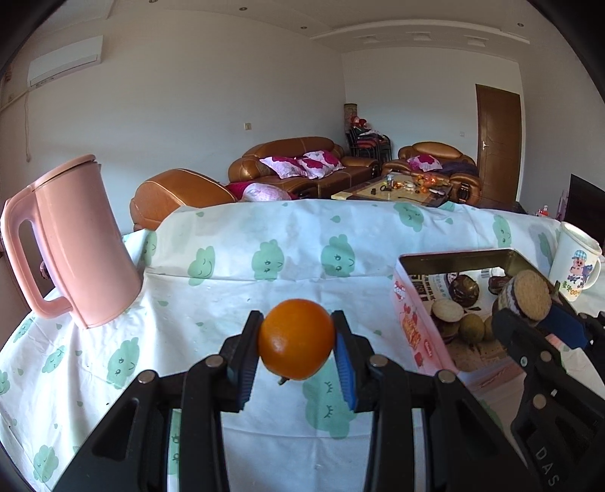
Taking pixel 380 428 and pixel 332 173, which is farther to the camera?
pixel 332 173

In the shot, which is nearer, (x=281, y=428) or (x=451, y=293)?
(x=281, y=428)

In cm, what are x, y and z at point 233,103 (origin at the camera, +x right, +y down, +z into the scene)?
(-73.3, -183.3, 221.7)

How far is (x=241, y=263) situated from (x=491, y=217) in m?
0.403

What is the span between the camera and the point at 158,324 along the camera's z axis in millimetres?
215

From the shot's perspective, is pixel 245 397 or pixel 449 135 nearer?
pixel 245 397

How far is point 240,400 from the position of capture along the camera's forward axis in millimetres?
65

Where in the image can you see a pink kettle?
(76, 242)

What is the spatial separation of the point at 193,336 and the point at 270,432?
126 mm

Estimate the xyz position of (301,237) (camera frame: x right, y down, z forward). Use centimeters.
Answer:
(0.8, -3.0, 31.5)

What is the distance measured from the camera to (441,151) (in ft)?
9.531

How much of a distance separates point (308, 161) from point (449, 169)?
2113 mm

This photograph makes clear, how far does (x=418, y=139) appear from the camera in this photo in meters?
3.346

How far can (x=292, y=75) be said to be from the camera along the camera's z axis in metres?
2.681

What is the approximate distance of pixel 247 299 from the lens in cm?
25.9

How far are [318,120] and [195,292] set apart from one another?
154.91 inches

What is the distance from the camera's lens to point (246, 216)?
1.111 feet

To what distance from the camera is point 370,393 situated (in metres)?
0.065
